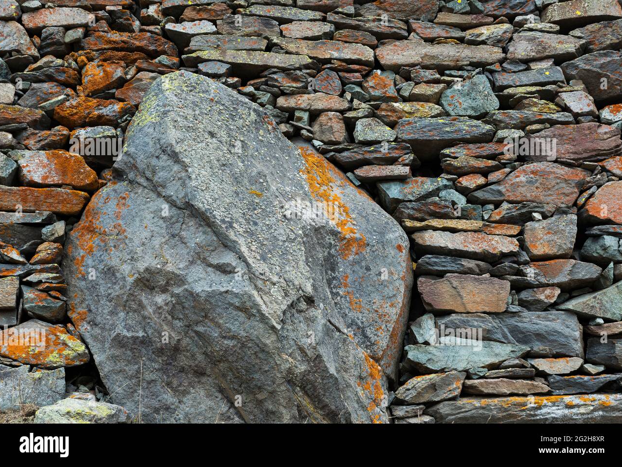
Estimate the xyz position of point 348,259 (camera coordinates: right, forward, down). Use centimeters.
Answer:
(33, 498, 23)

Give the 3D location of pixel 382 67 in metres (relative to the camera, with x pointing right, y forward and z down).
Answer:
(0.80, 6.28, -1.85)

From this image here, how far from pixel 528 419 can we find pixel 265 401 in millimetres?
2239

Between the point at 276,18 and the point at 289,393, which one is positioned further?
the point at 276,18

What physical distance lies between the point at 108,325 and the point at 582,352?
13.3ft

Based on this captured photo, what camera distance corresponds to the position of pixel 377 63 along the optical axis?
632 cm

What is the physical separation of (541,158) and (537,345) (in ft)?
6.34

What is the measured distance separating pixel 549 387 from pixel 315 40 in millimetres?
4273

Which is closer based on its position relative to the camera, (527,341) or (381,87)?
(527,341)

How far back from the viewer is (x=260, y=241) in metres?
4.34

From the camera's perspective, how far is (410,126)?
581cm

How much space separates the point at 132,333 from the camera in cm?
434

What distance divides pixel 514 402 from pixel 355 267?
5.69 feet

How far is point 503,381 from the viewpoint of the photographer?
480 cm

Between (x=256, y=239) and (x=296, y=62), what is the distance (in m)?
2.55

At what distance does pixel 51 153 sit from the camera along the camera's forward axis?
521 centimetres

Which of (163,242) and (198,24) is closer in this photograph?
(163,242)

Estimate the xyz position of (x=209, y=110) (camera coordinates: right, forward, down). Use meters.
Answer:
(-0.89, 4.95, -1.08)

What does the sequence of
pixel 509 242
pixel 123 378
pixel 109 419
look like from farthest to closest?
pixel 509 242 → pixel 123 378 → pixel 109 419

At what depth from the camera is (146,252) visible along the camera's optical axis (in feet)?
14.5

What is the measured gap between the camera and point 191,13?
6.27m

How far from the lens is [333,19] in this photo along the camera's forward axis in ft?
21.1

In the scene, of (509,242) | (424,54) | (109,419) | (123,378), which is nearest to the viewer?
(109,419)
